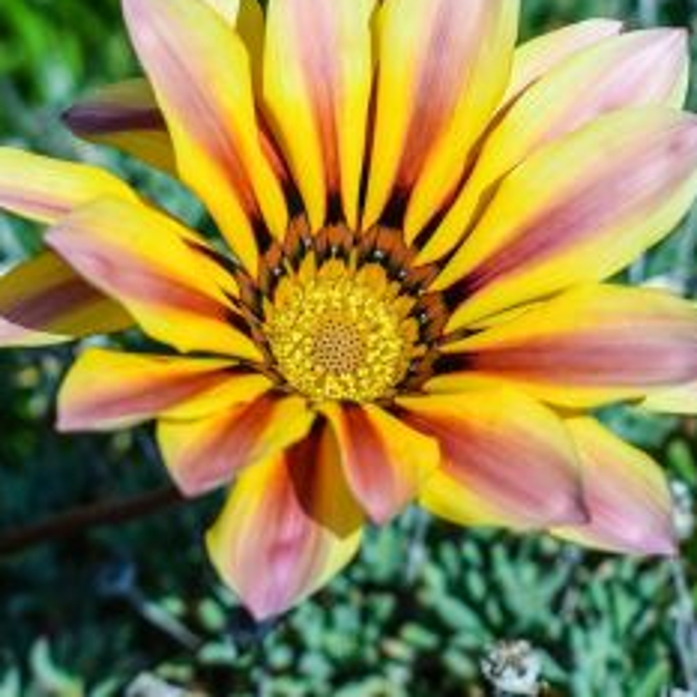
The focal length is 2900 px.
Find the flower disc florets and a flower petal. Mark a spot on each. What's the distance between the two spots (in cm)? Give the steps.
Flower disc florets: pixel (345, 315), depth ≈ 27.6 cm
Flower petal: pixel (441, 64), depth ≈ 26.1 cm
Gap in the image plane ≈ 2.5 cm
Depth gap = 27.6 - 26.1 = 1.5 cm
Straight-line distance = sqrt(gap in the image plane^2 + depth gap^2) = sqrt(2.5^2 + 1.5^2) = 2.9 cm
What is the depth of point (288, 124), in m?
0.261
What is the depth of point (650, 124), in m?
0.252
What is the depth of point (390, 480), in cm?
23.4
